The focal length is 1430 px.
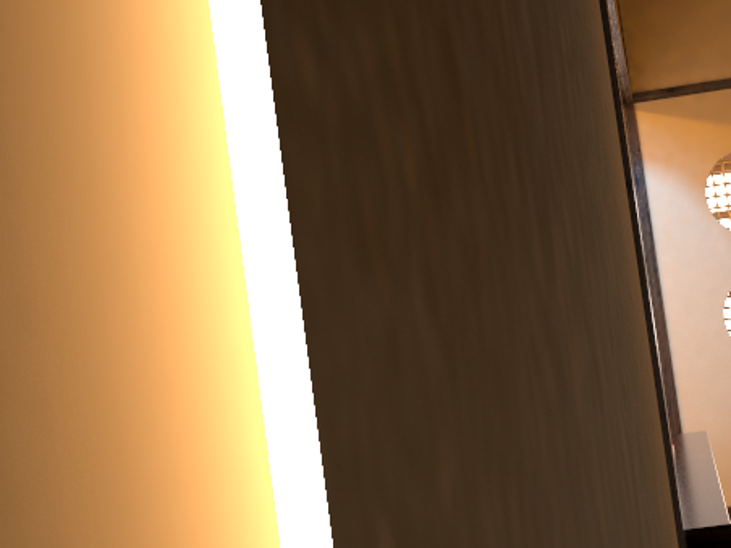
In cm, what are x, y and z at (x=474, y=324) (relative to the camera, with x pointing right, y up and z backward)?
(3, -2, -44)

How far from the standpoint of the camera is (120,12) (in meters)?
0.37

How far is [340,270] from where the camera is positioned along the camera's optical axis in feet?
0.89

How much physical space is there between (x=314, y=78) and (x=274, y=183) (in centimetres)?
305

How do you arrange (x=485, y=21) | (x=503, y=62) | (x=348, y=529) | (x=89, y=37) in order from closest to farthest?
(x=348, y=529), (x=89, y=37), (x=485, y=21), (x=503, y=62)

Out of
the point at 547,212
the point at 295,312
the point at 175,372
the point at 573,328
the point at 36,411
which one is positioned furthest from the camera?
the point at 295,312

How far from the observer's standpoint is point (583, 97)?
4.81 ft

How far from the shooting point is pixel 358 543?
25cm

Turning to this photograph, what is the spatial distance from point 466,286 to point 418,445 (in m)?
0.12

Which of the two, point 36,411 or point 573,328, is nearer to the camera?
point 36,411

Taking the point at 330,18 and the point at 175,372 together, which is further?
the point at 175,372

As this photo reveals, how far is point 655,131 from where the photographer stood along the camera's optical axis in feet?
22.6

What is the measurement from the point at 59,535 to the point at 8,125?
0.27ft

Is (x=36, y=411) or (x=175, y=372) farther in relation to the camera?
(x=175, y=372)

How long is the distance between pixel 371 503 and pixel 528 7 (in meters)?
0.64

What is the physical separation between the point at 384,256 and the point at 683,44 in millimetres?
6810

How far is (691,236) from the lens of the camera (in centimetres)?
683

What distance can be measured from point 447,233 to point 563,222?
1.65 feet

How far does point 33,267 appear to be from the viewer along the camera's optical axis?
11.6 inches

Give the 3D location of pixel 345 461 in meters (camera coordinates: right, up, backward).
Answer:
(0.00, -0.03, -0.25)

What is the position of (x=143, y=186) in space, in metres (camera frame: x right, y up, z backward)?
(-0.05, 0.02, -0.37)

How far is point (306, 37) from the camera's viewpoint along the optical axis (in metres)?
0.27

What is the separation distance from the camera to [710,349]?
6.81m
